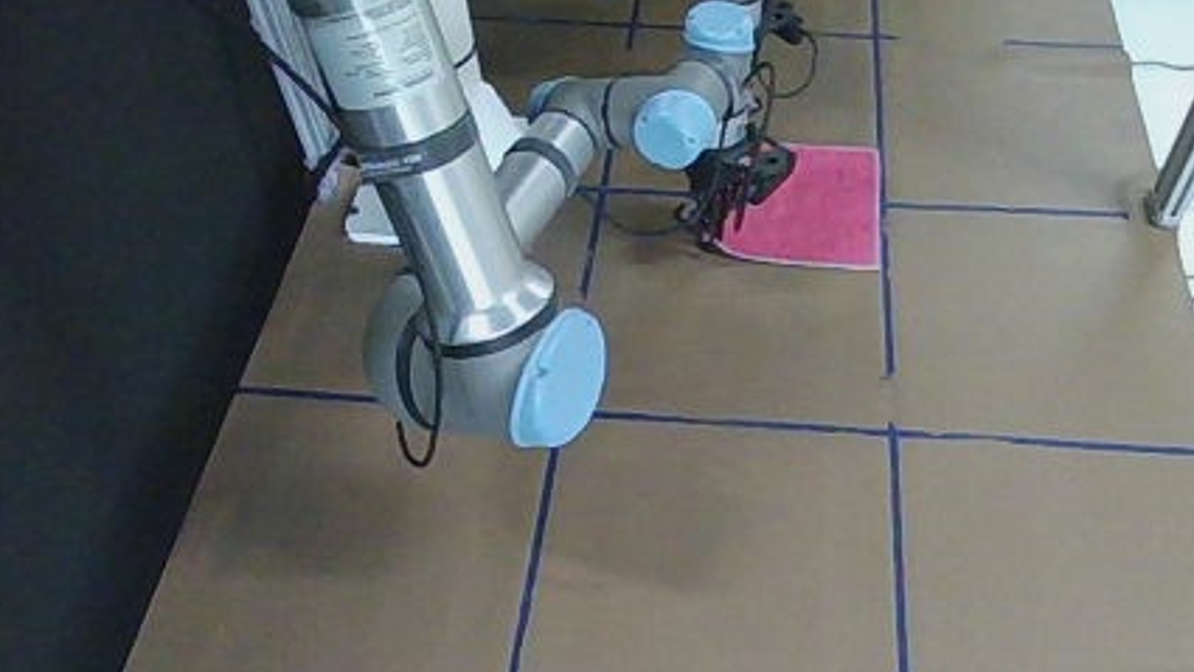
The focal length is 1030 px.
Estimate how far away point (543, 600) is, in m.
1.110
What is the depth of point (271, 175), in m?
1.530
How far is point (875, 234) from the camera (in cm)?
142.2
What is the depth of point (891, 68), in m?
1.643
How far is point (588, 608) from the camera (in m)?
1.103
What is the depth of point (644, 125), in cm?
107.1
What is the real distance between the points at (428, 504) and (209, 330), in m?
0.475
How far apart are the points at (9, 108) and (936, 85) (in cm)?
124.2
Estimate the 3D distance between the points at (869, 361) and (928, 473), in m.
0.179
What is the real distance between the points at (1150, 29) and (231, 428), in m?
1.699
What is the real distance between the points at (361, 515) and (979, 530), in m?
0.696
